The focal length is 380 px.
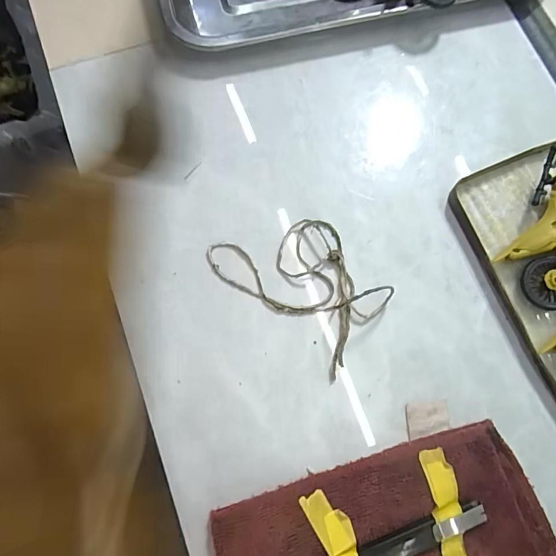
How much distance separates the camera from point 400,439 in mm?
248

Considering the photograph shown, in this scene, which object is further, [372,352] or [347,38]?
[347,38]

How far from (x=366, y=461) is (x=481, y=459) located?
0.074m

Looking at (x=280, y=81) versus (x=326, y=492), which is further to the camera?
(x=280, y=81)

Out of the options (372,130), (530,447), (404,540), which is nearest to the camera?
(404,540)

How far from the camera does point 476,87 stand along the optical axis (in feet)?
1.043

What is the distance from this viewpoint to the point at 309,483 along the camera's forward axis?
0.780 feet

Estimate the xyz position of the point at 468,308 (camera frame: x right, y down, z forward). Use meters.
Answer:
(0.141, 0.023, 0.268)

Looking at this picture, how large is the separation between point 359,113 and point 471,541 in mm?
316

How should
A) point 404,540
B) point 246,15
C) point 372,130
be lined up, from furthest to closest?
point 246,15 > point 372,130 > point 404,540

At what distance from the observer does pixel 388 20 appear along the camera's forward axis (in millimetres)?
323

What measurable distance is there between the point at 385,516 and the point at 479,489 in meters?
0.063

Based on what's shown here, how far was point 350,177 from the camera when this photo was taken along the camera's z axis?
0.304m

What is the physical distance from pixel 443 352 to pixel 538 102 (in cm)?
23.0

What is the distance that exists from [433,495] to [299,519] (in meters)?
0.086

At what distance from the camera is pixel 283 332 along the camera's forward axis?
0.270 meters

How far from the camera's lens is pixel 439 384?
0.842ft

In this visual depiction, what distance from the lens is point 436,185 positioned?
297mm

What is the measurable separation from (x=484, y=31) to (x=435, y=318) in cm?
26.8

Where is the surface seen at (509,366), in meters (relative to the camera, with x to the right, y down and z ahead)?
(0.168, 0.064, 0.259)

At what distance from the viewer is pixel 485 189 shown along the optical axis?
287 millimetres

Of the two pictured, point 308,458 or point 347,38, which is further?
point 347,38

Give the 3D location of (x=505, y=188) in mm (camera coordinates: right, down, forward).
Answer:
(178, -70, 285)
